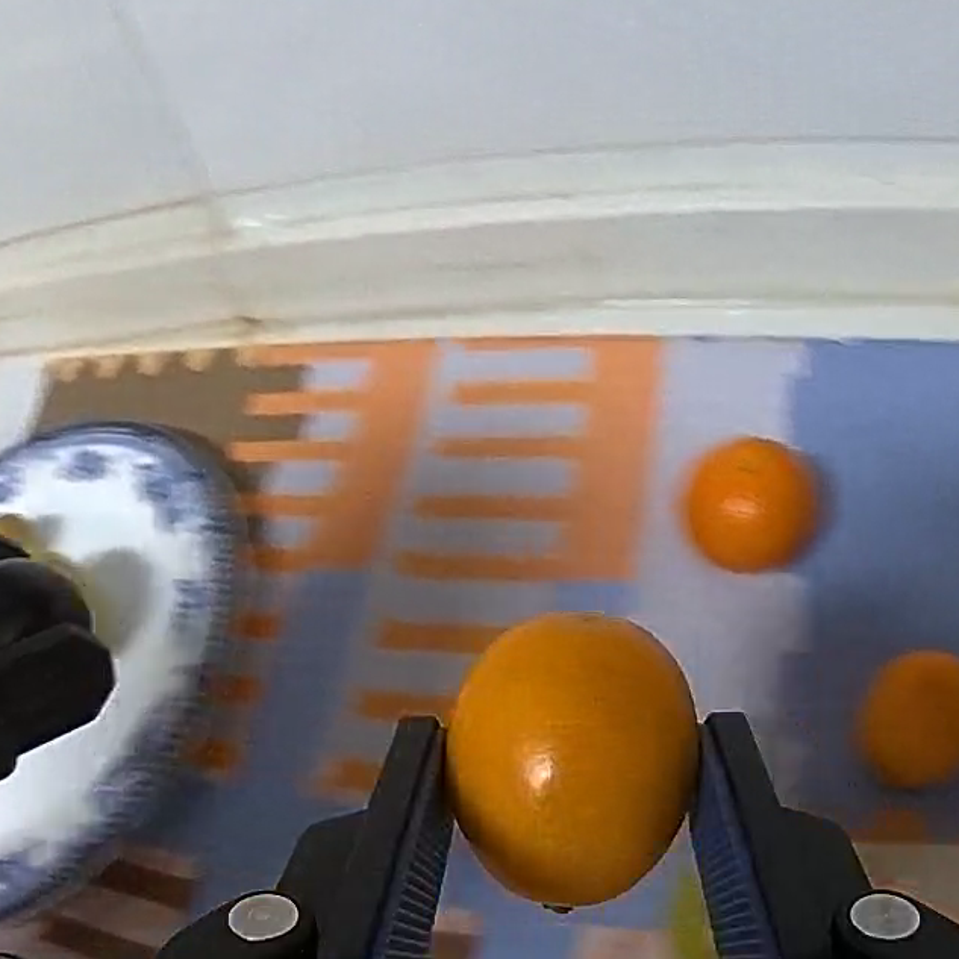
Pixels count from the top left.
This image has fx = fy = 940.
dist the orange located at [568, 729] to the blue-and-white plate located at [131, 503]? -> 11.2 inches.
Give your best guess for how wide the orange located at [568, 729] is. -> 1.2 inches.
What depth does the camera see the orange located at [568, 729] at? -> 4.2 inches.
